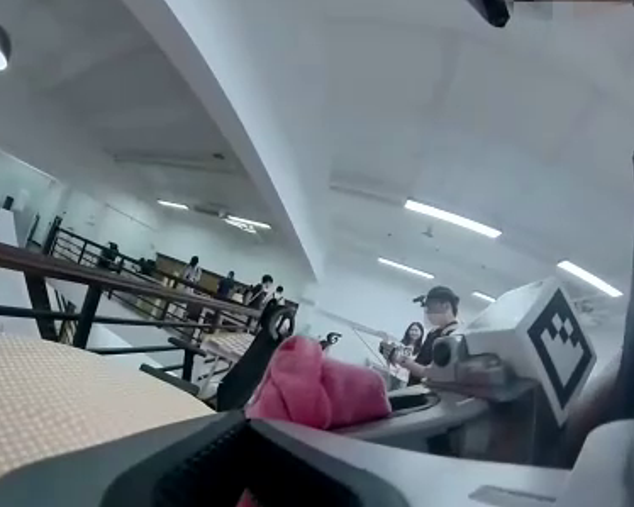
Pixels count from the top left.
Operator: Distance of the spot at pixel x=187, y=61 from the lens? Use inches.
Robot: 45.7 in
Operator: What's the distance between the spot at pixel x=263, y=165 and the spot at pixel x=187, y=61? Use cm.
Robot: 109.5 cm
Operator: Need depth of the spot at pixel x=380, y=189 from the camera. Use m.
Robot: 4.918 m
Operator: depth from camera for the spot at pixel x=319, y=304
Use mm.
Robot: 6694 mm
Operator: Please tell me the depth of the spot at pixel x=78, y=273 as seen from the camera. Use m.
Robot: 0.766 m
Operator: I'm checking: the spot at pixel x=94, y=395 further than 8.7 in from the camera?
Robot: yes
